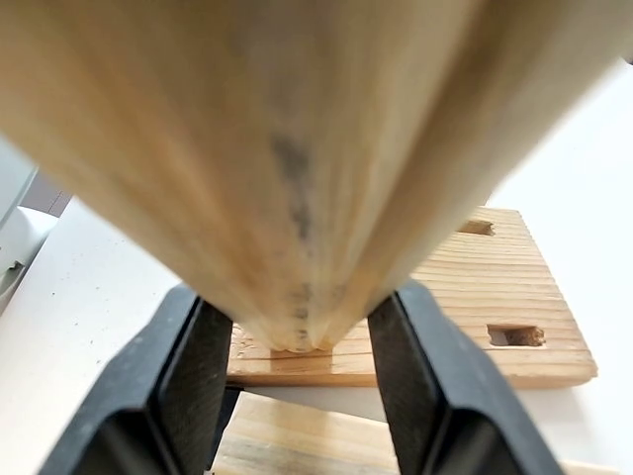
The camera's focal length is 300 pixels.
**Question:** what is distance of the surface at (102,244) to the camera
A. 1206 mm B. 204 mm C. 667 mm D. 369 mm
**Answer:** B

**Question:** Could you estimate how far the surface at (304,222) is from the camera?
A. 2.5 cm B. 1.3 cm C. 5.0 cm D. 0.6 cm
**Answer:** C

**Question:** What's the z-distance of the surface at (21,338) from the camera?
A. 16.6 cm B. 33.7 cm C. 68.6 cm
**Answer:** A

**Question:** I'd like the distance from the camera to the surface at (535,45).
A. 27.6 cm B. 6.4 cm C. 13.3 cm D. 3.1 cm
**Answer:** D

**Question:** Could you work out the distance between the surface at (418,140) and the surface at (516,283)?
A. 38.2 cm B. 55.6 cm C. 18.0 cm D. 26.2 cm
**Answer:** C

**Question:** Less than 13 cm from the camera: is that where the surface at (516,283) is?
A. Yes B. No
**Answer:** B

